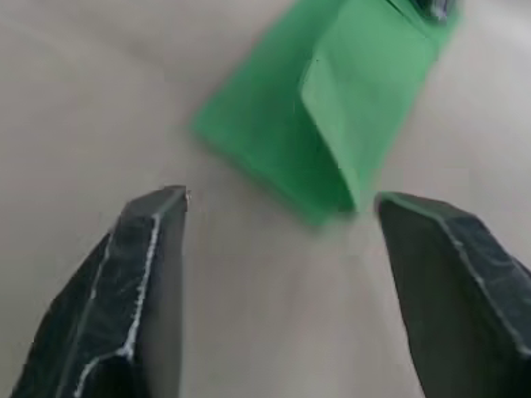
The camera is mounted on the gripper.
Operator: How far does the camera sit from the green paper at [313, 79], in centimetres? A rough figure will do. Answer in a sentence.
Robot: From the viewpoint of this photo, the green paper at [313, 79] is 13 centimetres away.
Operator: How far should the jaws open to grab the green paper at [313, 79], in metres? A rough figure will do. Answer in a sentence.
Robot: In reality, the green paper at [313, 79] is 0.04 metres wide.
